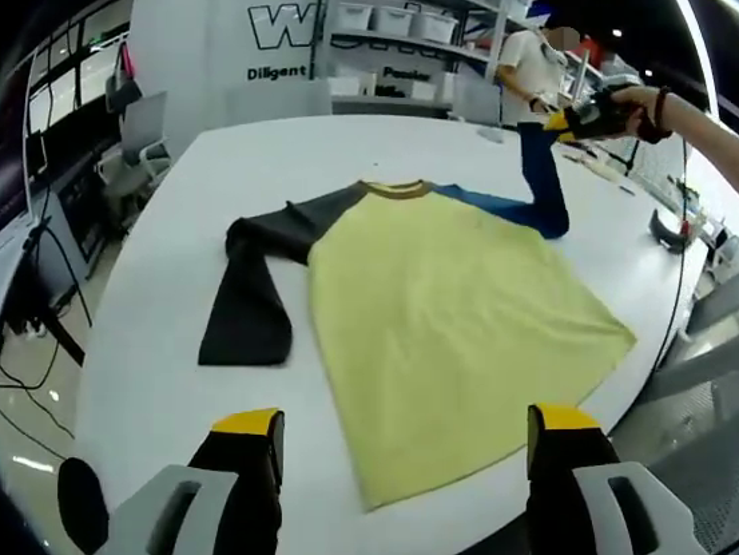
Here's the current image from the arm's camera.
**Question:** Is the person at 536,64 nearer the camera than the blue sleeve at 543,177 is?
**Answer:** no

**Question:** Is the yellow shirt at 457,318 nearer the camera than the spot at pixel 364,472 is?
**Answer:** no

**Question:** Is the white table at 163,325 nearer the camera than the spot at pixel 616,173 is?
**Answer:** yes

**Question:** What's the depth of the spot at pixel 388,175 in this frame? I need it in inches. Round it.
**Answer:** 20 in

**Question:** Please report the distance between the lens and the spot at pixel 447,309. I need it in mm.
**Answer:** 276 mm

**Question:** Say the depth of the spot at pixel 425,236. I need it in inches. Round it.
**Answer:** 14 in

